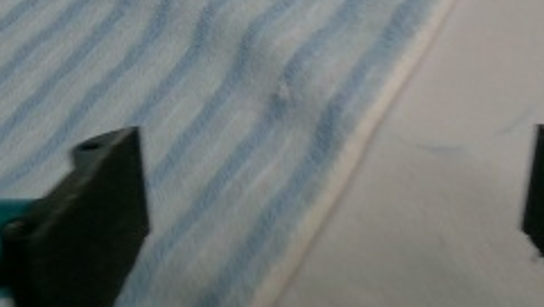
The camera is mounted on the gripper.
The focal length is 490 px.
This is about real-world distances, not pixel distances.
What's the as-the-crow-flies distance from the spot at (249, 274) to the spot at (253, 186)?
Somewhere around 26 mm.
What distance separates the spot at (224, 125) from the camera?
Approximately 155 mm.
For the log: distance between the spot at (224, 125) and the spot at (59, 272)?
It's about 90 mm.
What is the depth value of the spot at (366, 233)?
Approximately 134 mm.
